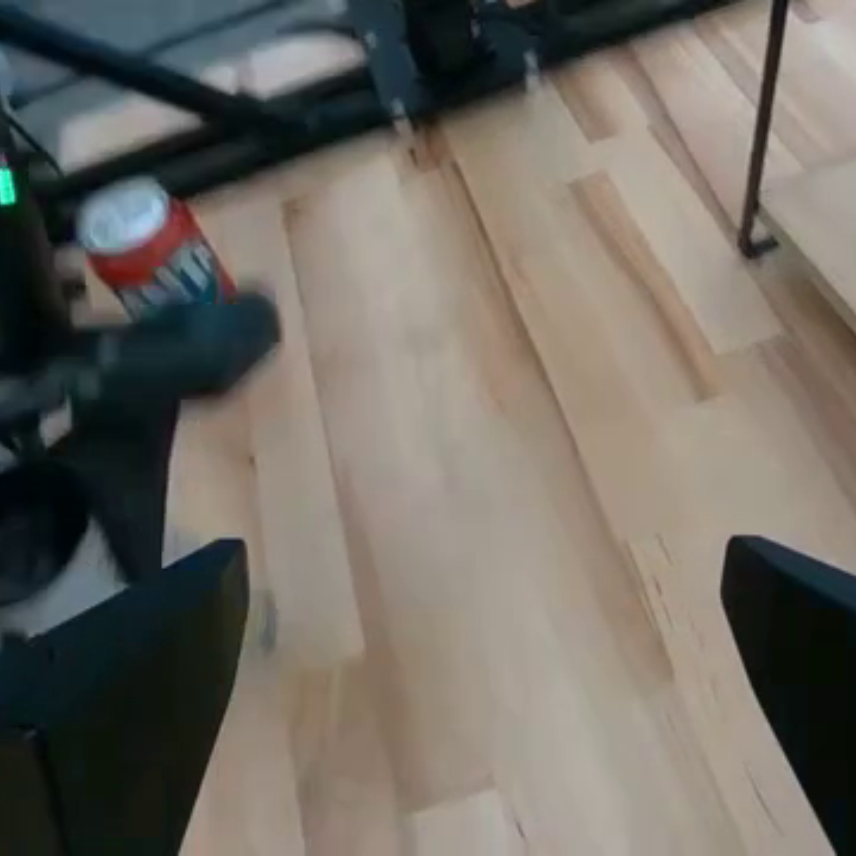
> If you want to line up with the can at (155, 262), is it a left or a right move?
Left.
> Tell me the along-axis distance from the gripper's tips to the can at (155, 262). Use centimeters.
Approximately 34.0 cm.
